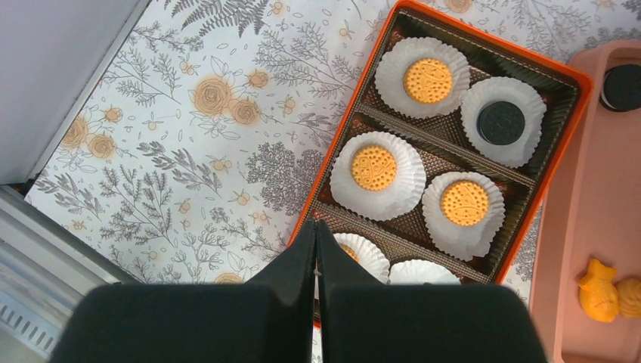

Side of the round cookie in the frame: right.
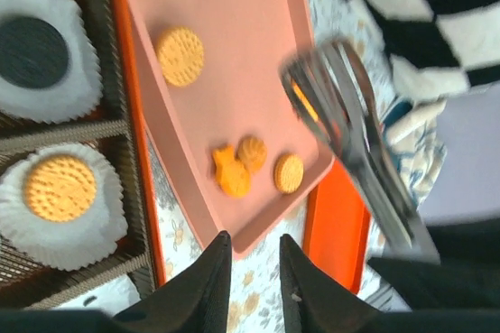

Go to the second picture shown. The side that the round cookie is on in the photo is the left.
